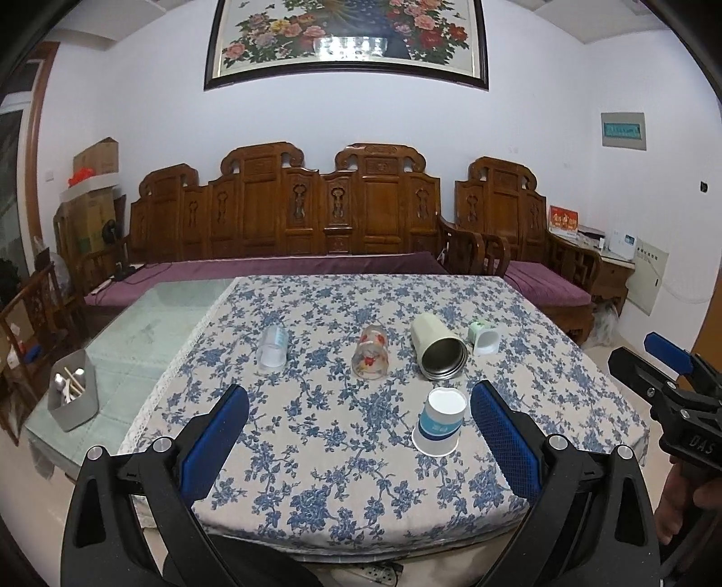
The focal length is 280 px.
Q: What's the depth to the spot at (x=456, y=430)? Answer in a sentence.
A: From the viewpoint of this photo, the spot at (x=456, y=430) is 33.2 centimetres away.
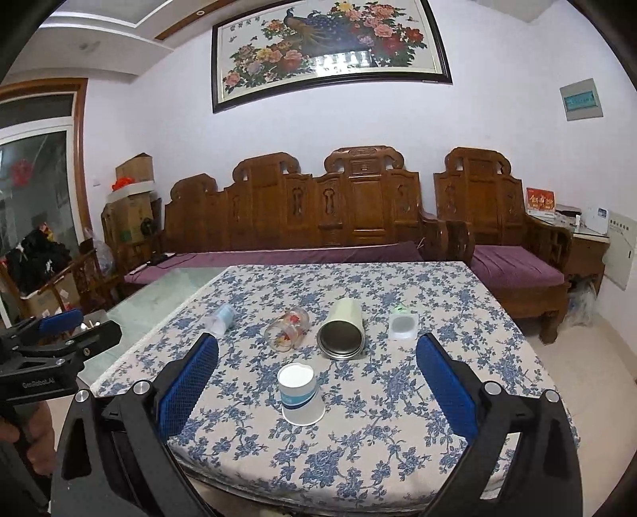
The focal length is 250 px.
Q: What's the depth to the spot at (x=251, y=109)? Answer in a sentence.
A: From the viewpoint of this photo, the spot at (x=251, y=109) is 153.3 centimetres away.
